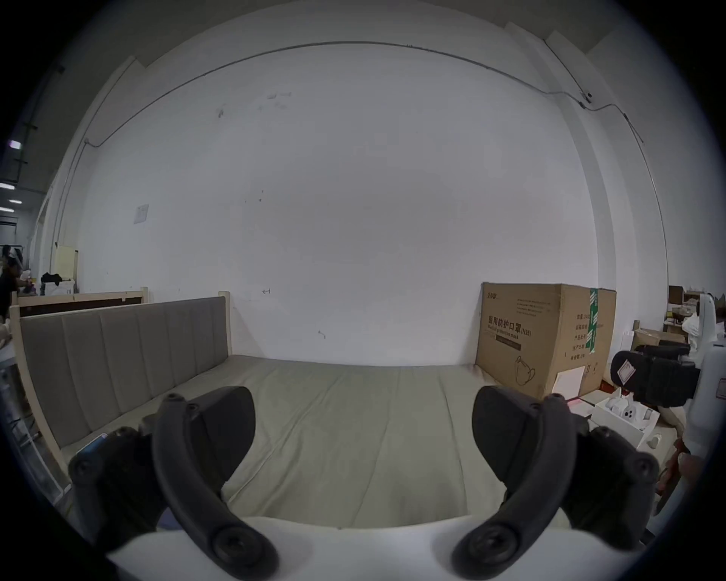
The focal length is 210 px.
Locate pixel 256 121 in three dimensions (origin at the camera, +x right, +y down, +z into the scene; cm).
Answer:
(-77.2, -123.7, 111.1)

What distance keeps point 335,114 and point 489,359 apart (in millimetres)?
1793

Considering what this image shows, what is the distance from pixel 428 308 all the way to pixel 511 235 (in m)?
0.739

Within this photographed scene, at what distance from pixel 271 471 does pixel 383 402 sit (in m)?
0.491

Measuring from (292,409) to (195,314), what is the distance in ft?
2.151

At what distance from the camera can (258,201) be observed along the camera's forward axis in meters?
1.135

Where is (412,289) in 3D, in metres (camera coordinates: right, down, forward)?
(0.268, -0.014, 1.158)

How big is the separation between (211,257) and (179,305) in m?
0.530

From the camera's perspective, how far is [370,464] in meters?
0.428

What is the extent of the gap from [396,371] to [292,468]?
2.548 ft

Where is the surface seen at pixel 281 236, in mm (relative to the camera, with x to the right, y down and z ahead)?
(-468, -316, 1144)

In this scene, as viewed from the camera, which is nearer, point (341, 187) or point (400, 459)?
point (400, 459)

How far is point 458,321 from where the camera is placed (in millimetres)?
1168

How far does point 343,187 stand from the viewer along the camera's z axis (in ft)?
3.724

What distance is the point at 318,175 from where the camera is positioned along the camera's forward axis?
1.132 metres

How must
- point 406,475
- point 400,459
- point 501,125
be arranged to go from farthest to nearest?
point 501,125 > point 400,459 > point 406,475

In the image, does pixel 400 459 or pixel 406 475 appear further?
pixel 400 459

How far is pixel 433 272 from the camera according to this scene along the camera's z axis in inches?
45.53

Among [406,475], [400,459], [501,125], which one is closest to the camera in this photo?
[406,475]

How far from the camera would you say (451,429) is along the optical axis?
1.839 feet

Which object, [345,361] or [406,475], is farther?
[345,361]

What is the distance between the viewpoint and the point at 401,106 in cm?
110.9

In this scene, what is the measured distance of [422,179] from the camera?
113.4cm
